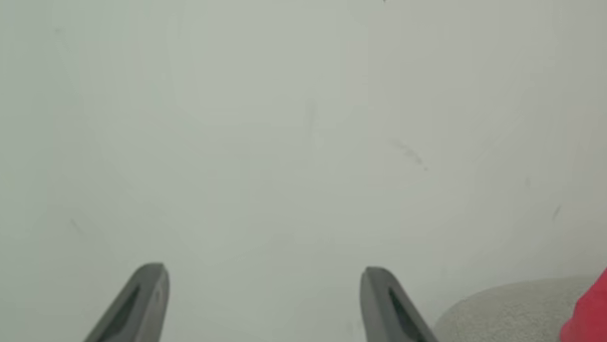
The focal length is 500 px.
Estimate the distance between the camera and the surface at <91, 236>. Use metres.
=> ~0.629 m.
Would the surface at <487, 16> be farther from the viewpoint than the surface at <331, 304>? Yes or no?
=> No.
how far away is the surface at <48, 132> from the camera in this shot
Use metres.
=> ~0.593 m.
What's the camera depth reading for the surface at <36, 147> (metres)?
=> ~0.600 m.
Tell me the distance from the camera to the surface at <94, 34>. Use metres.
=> ~0.556 m.
